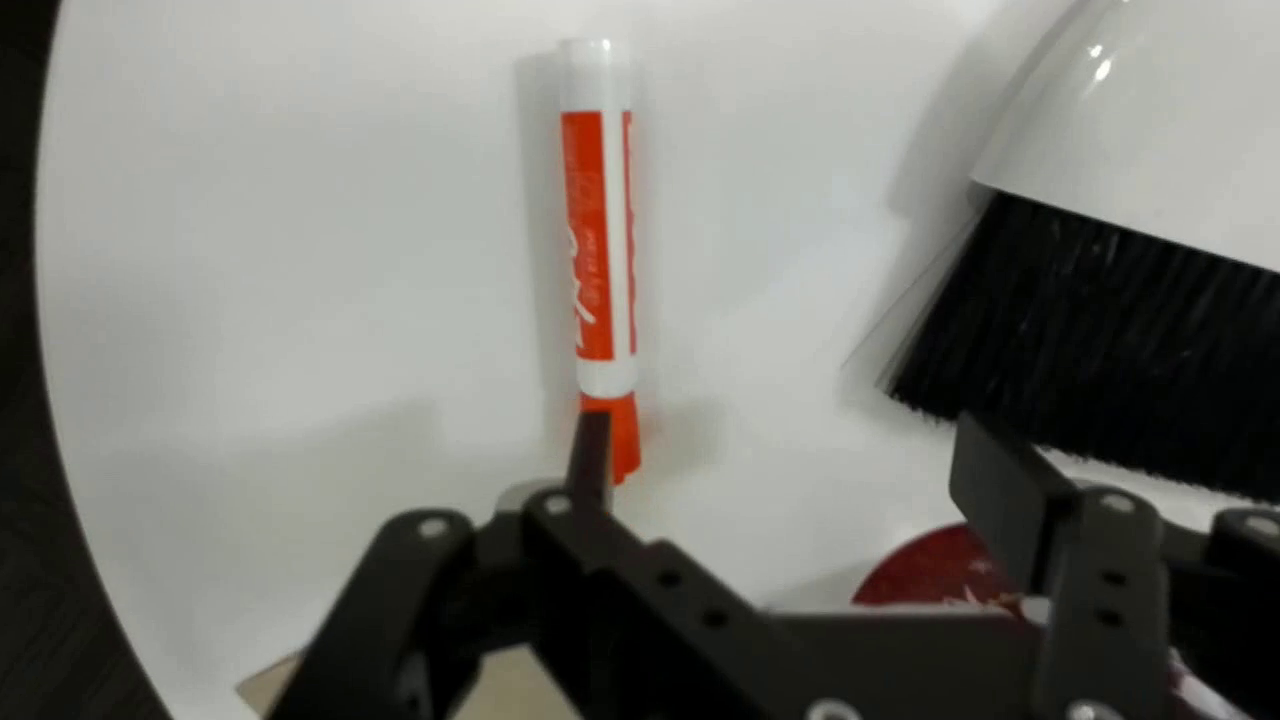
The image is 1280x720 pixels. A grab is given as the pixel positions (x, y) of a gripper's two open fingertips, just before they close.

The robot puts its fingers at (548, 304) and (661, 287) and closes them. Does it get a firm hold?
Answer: Yes

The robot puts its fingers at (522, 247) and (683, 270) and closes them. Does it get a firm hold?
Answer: Yes

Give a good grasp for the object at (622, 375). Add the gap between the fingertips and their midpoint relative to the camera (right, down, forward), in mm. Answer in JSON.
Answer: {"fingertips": [[534, 273], [673, 270]], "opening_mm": 38, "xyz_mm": [-12, -25, 198]}

